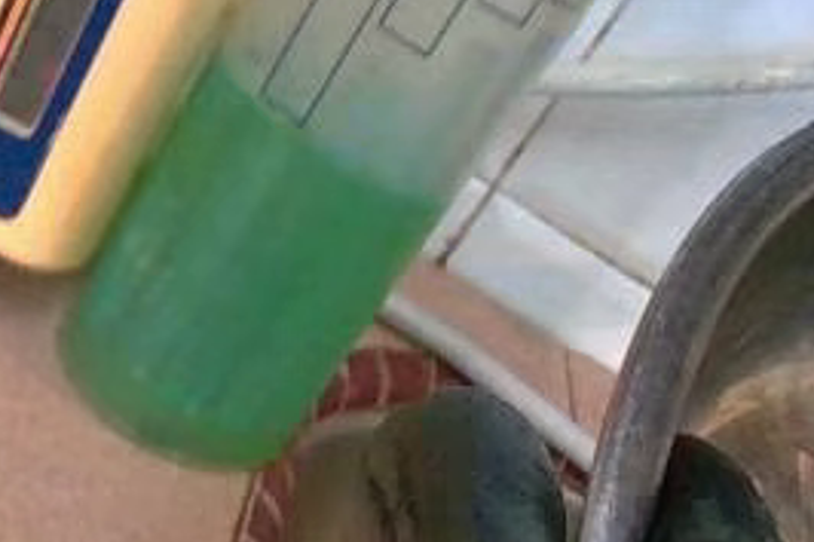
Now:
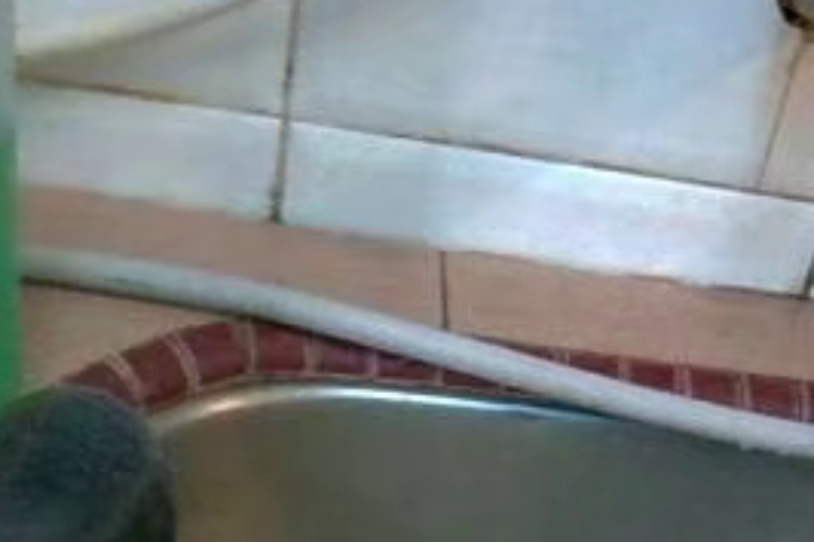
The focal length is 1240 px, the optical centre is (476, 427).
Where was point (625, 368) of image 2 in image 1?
hidden
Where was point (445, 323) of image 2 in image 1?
[569, 419]
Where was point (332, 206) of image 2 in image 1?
[491, 271]
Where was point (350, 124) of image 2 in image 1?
[544, 215]
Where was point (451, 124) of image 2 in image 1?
[622, 250]
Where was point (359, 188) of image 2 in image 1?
[523, 268]
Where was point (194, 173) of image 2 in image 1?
hidden
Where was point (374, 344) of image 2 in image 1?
[525, 421]
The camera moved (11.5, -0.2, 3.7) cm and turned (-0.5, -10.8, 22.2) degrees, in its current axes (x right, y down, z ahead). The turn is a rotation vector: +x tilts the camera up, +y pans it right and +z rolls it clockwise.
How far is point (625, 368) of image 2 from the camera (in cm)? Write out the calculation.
Match in image 1: hidden, so can't triangulate
Estimated depth ≈ 37.2 cm
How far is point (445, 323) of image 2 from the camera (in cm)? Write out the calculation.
Match in image 1: (569, 419)
Lens distortion: small
Corrected for the turn = (569, 419) rotated by (0.5, 10.8, -22.2) degrees = (792, 327)
Shift in x = 792 - 445 = 347 px
Pixels from centre = 792 - 476 = 316 px
Depth = (focal length · move right - pixels from centre · move ahead) / shift = (1240 · 11.5 - 316 · 3.7) / 347 = (14260 - 1169.2) / 347 = 13090.8 / 347 = 37.7 cm
